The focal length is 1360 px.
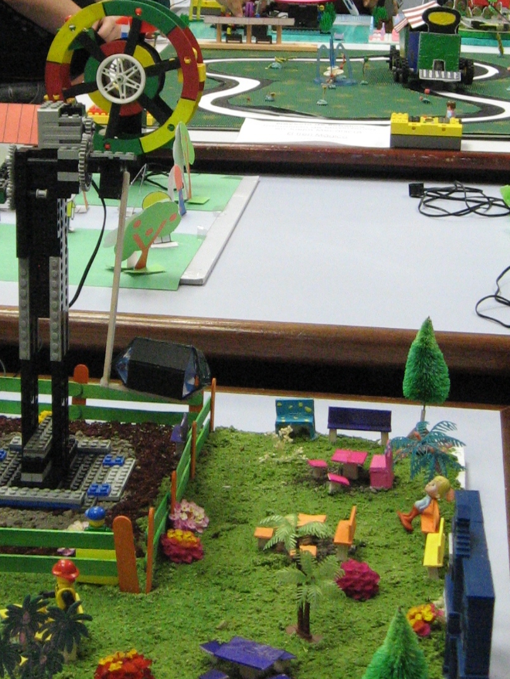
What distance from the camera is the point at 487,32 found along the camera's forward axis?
3.68 m

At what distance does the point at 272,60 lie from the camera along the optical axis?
3223 millimetres

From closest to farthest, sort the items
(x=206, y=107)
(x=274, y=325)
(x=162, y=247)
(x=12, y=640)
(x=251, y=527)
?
(x=12, y=640), (x=251, y=527), (x=274, y=325), (x=162, y=247), (x=206, y=107)

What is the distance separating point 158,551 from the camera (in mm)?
1143

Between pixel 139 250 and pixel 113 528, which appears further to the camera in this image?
pixel 139 250

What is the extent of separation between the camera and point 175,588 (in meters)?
1.10

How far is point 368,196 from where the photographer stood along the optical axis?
2.22 m

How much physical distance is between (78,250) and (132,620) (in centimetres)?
88

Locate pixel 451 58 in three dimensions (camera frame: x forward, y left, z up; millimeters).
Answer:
(2854, -413, 590)

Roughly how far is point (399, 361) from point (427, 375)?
0.74ft

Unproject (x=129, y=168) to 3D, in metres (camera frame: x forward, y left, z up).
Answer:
(1.32, 0.12, 0.17)

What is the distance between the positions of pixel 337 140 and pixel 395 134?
0.34 ft

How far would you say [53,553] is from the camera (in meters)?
1.10

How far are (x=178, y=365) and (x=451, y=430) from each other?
304mm

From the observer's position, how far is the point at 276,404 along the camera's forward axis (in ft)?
4.59

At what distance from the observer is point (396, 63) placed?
2997 millimetres

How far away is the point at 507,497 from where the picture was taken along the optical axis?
4.14ft

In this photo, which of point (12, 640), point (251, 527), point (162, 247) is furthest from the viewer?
point (162, 247)

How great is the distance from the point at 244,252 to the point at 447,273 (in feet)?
0.91

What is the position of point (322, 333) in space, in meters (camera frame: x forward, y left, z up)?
(1.56, -0.08, 0.01)

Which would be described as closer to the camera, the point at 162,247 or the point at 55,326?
the point at 55,326

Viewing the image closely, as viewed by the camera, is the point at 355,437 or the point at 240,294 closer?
the point at 355,437

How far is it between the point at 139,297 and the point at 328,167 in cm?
75
